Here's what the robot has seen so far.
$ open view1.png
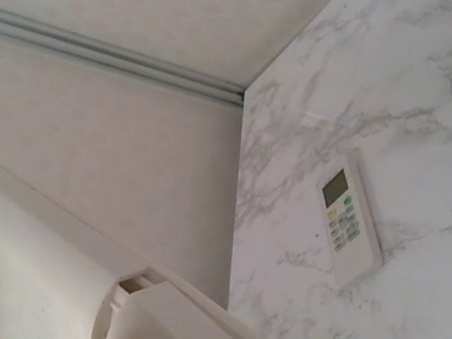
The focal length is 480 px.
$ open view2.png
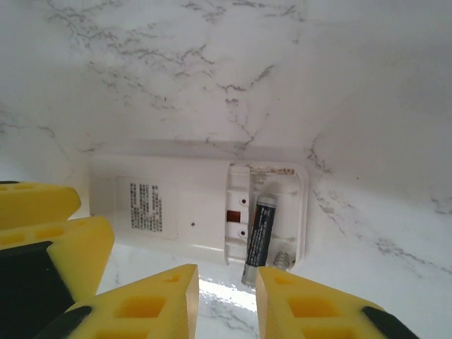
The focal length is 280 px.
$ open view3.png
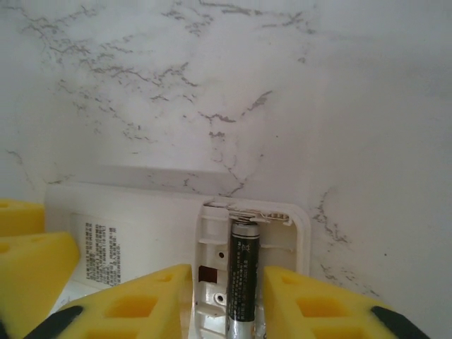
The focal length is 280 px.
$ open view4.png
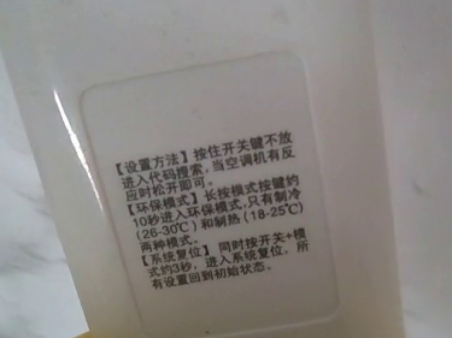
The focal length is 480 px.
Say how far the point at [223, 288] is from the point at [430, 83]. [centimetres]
12.0
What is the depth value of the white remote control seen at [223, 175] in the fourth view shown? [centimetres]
6.9
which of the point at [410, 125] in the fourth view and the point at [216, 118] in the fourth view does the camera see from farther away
point at [410, 125] in the fourth view
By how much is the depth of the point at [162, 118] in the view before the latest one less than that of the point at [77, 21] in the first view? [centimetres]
65.3
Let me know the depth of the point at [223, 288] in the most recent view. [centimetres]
7.2
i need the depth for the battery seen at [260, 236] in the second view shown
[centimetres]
13.3
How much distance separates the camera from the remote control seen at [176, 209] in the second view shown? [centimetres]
14.4
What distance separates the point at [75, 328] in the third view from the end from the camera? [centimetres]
5.5
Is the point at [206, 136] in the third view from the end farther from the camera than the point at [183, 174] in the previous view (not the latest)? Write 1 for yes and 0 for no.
1
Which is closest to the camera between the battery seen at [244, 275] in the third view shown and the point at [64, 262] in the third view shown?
battery seen at [244, 275] in the third view shown
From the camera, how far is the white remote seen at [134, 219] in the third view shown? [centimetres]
11.1
